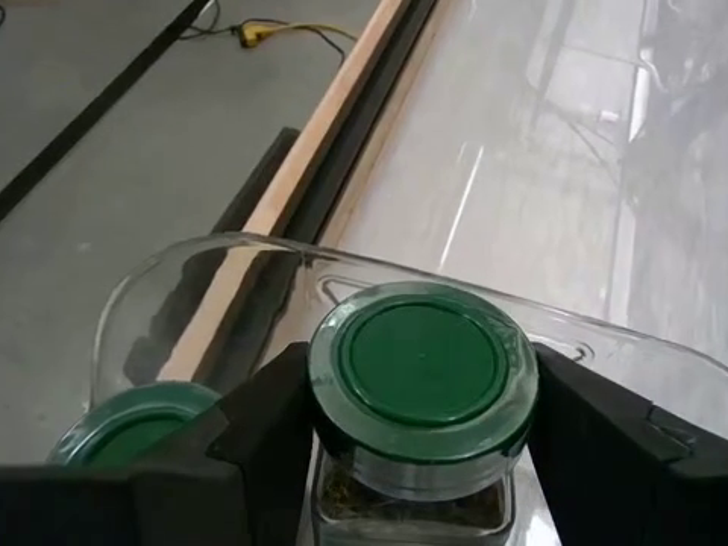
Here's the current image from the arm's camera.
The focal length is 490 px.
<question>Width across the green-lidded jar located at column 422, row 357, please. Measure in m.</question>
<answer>Probably around 0.039 m.</answer>
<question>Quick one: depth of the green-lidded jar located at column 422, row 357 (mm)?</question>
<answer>The green-lidded jar located at column 422, row 357 sits about 90 mm away.</answer>
